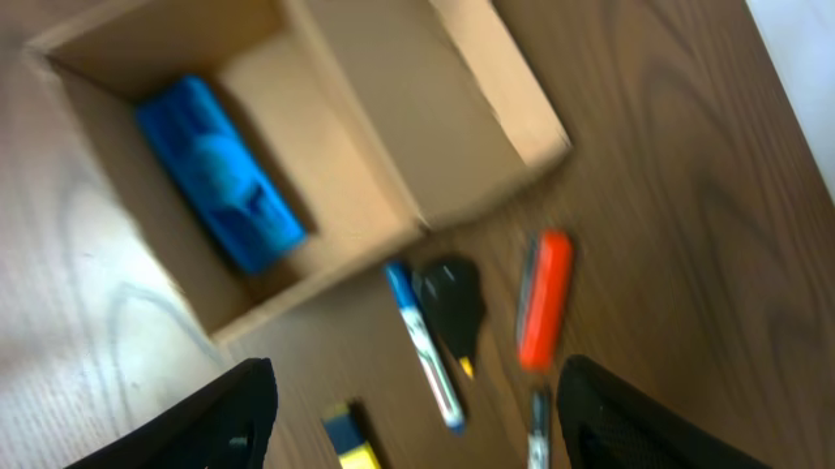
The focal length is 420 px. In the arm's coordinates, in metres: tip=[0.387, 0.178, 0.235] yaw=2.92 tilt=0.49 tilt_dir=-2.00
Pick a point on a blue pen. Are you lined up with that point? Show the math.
Blue pen: at (398, 280)
Spot straight below the gripper: (382, 290)
Error right in the picture ≈ 0.012 m
Error up in the picture ≈ 0.009 m
Picture right, in the arm's axes = (cos(yaw), sin(yaw)) = (cos(2.92), sin(2.92)) = (-0.976, 0.220)
Picture up, in the arm's axes = (-sin(yaw), cos(yaw)) = (-0.220, -0.976)
Move = error right × picture right + error up × picture up = 0.012 × (-0.976, 0.220) + 0.009 × (-0.220, -0.976) = (-0.014, -0.006) m
Target = tip + move = (0.387, 0.178) + (-0.014, -0.006) = (0.373, 0.172) m
Length of the move = √((-0.014)² + (-0.006)²) = 0.015 m
Lined up (within 0.02 m)? 0.015 < 0.02, so yes
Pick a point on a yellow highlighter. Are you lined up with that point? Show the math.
Yellow highlighter: at (352, 447)
Spot straight below the gripper: (382, 290)
Error right in the picture ≈ -0.022 m
Error up in the picture ≈ -0.117 m
Picture right, in the arm's axes = (cos(yaw), sin(yaw)) = (cos(2.92), sin(2.92)) = (-0.976, 0.220)
Picture up, in the arm's axes = (-sin(yaw), cos(yaw)) = (-0.220, -0.976)
Move = error right × picture right + error up × picture up = -0.022 × (-0.976, 0.220) + (-0.117) × (-0.220, -0.976) = (0.047, 0.109) m
Target = tip + move = (0.387, 0.178) + (0.047, 0.109) = (0.434, 0.287) m
Length of the move = √(0.047² + 0.109²) = 0.119 m
Lined up (within 0.02 m)? 0.119 ≥ 0.02, so no
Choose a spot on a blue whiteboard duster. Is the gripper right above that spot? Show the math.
Blue whiteboard duster: at (196, 141)
Spot straight below the gripper: (382, 290)
Error right in the picture ≈ -0.135 m
Error up in the picture ≈ 0.110 m
Picture right, in the arm's axes = (cos(yaw), sin(yaw)) = (cos(2.92), sin(2.92)) = (-0.976, 0.220)
Picture up, in the arm's axes = (-sin(yaw), cos(yaw)) = (-0.220, -0.976)
Move = error right × picture right + error up × picture up = -0.135 × (-0.976, 0.220) + 0.110 × (-0.220, -0.976) = (0.108, -0.137) m
Target = tip + move = (0.387, 0.178) + (0.108, -0.137) = (0.495, 0.041) m
Length of the move = √(0.108² + (-0.137)²) = 0.174 m
Lined up (within 0.02 m)? 0.174 ≥ 0.02, so no
